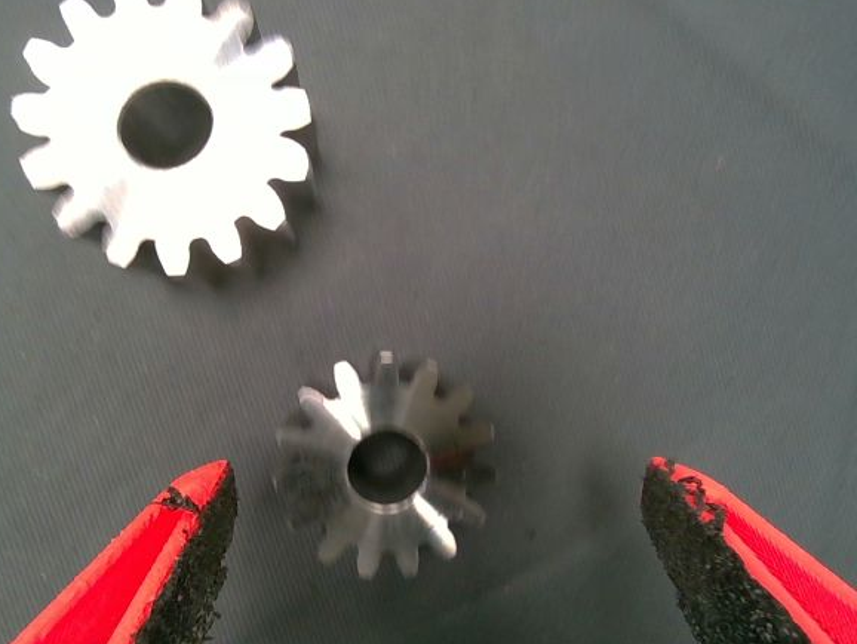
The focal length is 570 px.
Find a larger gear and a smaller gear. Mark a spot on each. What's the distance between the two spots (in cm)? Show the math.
Larger gear: at (163, 129), depth ≈ 10.4 cm
Smaller gear: at (386, 463), depth ≈ 11.8 cm
Difference across the image ≈ 7.6 cm
Depth difference = 11.8 - 10.4 = 1.4 cm
Total distance = √(difference across the image² + depth difference²) = √(7.6² + 1.4²) = 7.7 cm
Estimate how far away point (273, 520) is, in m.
0.126
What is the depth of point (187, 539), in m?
0.078
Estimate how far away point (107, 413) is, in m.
0.123
